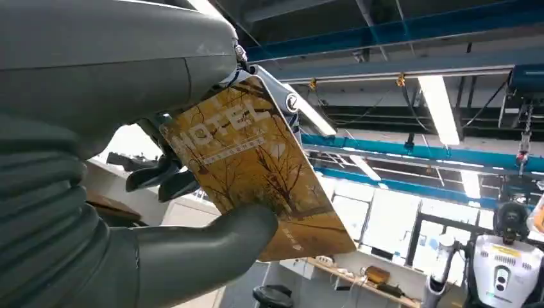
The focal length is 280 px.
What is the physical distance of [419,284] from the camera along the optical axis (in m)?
2.308

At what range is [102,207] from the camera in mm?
840
